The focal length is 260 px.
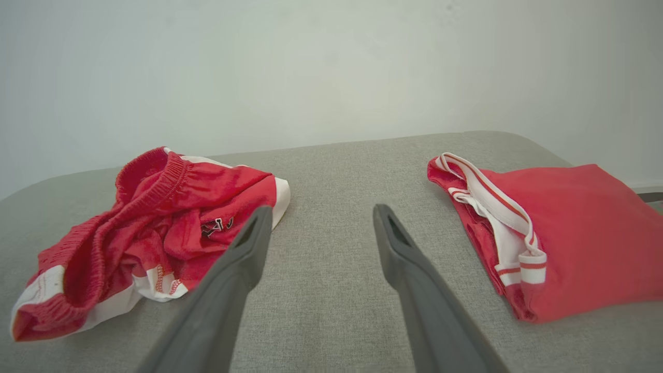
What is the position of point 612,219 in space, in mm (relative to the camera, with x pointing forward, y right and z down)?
(210, 246, 11)

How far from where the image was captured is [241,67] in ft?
1.831

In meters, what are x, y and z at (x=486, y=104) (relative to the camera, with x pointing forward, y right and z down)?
(0.590, 0.364, -0.243)

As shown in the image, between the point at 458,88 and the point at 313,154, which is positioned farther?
the point at 458,88

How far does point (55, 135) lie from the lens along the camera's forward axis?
25.47 inches

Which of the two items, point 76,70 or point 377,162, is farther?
point 76,70

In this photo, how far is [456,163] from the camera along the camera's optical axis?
10.50 inches

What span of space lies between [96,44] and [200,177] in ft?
1.905

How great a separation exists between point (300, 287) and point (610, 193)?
0.308m

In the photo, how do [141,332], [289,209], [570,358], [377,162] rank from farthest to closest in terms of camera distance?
1. [377,162]
2. [289,209]
3. [141,332]
4. [570,358]

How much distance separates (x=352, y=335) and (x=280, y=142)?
1.819 ft

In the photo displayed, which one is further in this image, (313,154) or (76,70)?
(76,70)

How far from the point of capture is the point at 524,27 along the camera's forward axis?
0.501m

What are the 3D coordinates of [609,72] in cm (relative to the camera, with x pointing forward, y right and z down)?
(53.6, 63.2, -30.8)

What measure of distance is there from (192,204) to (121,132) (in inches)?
23.70

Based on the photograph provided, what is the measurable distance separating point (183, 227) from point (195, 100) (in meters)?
0.491

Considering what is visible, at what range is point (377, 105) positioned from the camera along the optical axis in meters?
0.599

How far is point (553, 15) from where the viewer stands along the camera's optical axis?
0.486 m

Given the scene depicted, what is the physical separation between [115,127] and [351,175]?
66.8 centimetres

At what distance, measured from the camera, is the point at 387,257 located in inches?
3.60

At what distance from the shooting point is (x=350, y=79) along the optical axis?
56.8 cm

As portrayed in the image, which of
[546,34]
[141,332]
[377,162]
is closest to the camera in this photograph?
[141,332]

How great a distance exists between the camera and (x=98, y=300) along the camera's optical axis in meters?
0.183
